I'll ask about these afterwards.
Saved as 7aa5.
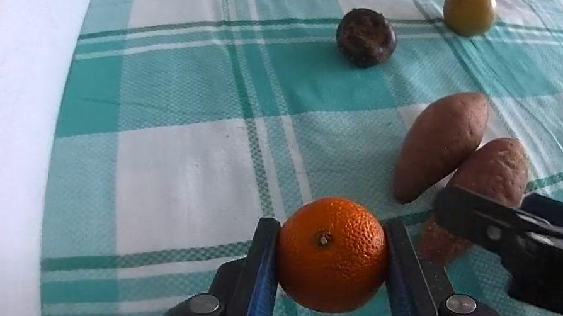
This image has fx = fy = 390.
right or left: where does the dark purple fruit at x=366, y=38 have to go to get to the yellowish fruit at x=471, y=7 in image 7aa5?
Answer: right
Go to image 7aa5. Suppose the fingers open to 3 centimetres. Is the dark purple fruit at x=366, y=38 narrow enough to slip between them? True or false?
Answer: false
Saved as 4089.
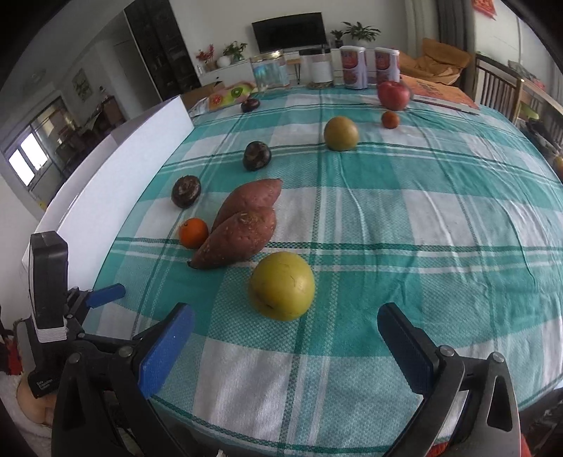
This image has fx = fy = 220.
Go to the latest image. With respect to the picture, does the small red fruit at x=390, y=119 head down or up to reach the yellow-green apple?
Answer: down
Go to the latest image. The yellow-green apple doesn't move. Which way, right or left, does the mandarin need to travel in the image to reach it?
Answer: right
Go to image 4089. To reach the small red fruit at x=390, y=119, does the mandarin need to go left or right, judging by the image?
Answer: right
